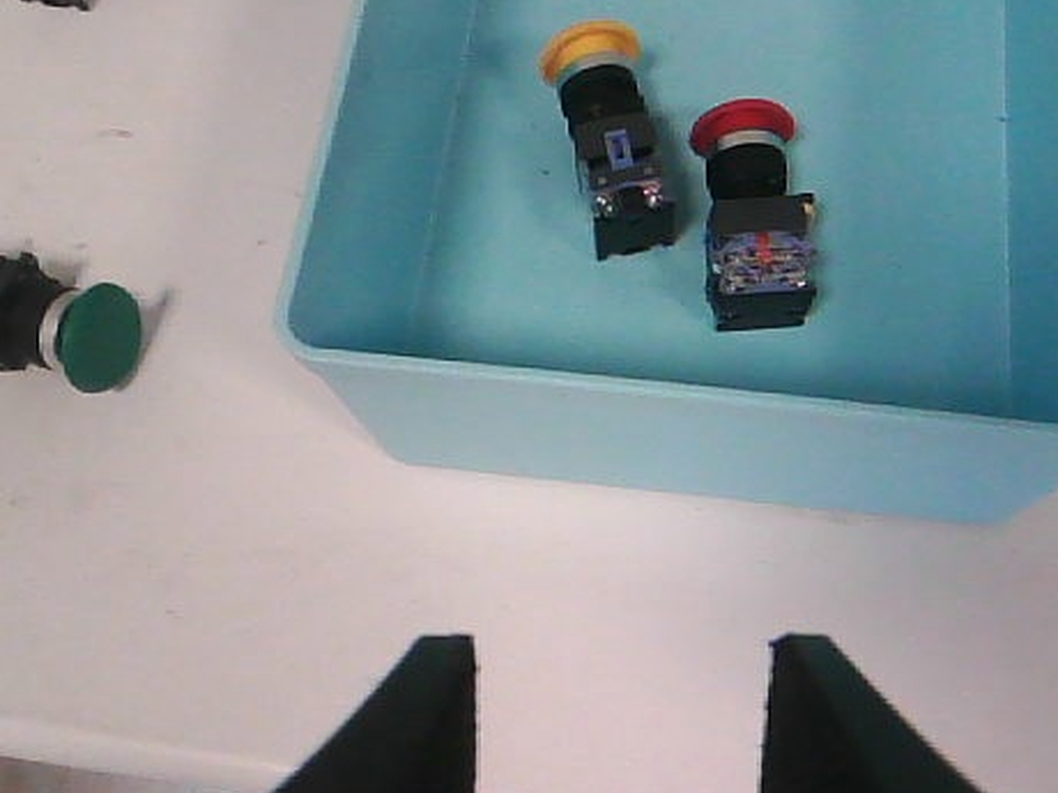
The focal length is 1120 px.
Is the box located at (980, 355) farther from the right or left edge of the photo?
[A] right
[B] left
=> [B]
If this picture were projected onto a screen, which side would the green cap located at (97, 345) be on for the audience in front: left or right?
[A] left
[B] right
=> [A]
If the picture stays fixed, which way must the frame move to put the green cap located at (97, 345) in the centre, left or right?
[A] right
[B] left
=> [B]
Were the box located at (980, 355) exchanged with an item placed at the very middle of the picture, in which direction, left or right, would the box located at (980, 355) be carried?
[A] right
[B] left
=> [B]
